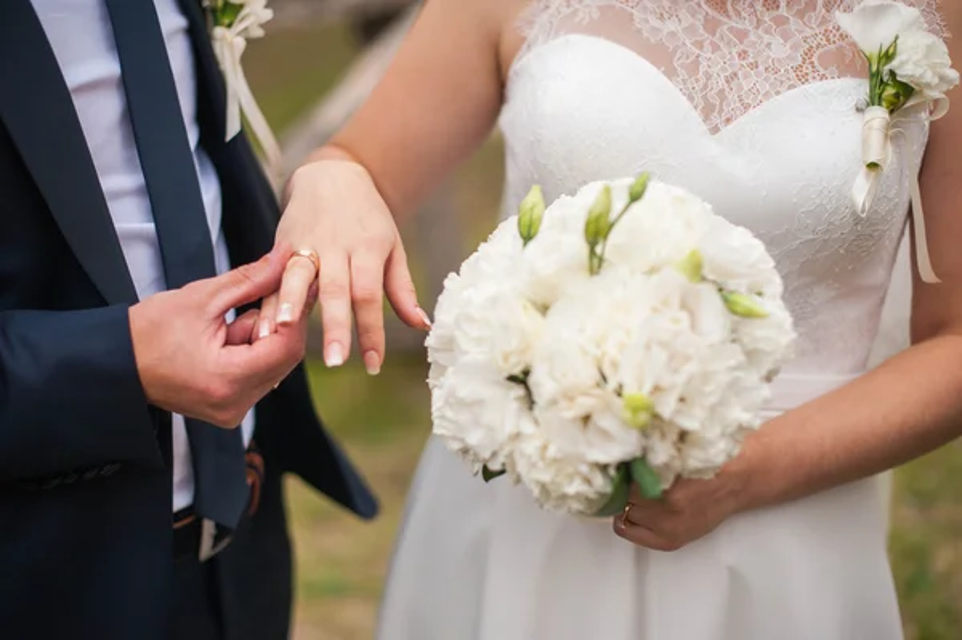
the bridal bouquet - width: 250 mm
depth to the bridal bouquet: 1137 mm
